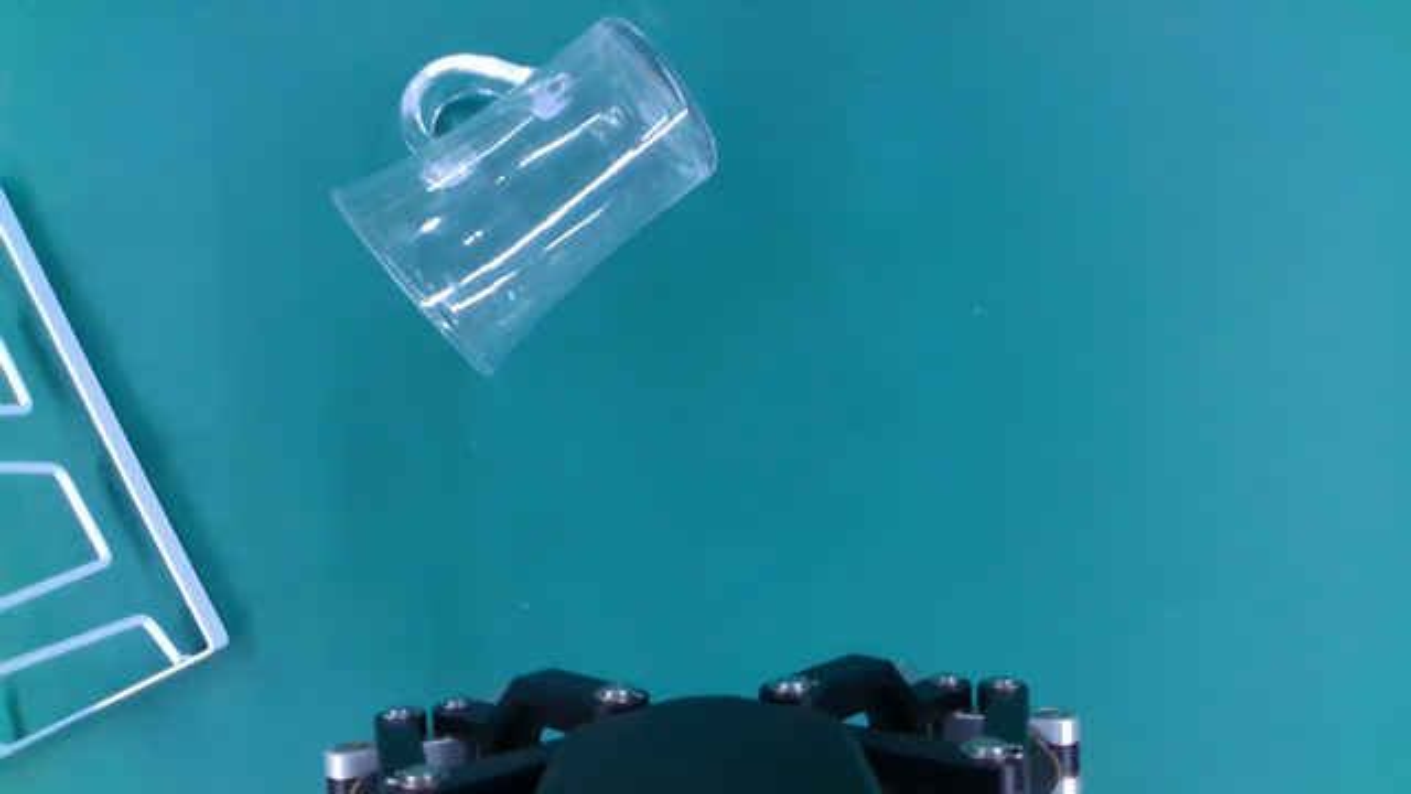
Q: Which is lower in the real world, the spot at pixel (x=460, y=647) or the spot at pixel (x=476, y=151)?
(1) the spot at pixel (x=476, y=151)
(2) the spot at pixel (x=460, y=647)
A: 2
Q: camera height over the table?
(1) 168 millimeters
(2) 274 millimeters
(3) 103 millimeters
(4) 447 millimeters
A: 4
